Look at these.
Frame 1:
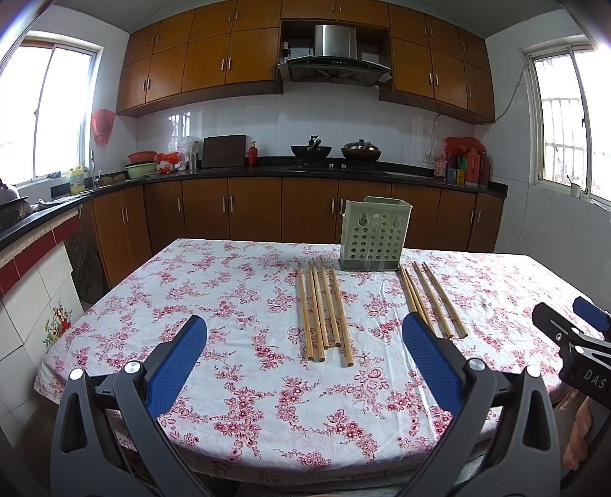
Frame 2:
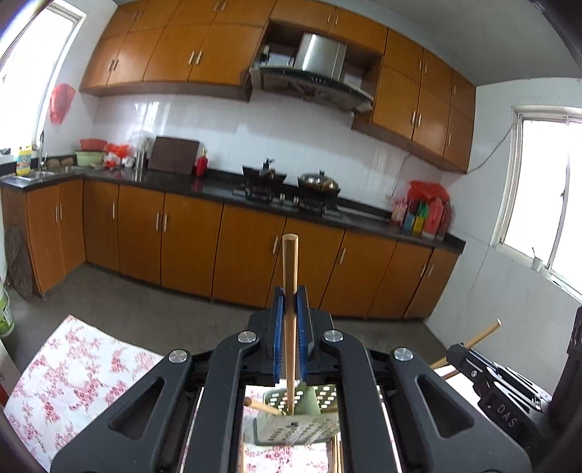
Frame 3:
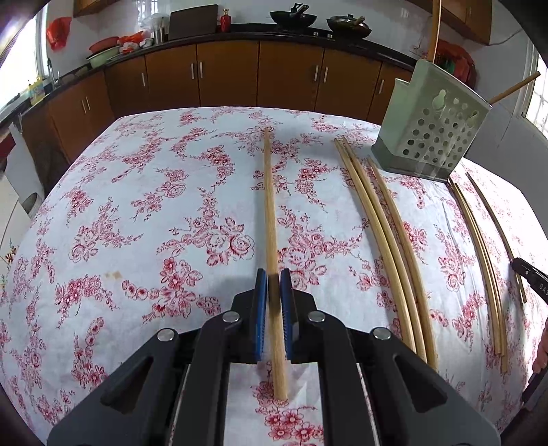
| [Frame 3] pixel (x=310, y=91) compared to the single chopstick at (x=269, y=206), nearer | The single chopstick at (x=269, y=206). |
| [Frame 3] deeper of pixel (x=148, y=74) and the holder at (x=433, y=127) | Pixel (x=148, y=74). |
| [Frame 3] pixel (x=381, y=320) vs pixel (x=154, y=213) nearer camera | Pixel (x=381, y=320). |
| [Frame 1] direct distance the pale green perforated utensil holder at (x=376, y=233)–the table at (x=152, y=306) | 0.43 m. |
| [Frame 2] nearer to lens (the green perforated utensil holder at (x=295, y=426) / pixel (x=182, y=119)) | The green perforated utensil holder at (x=295, y=426). |
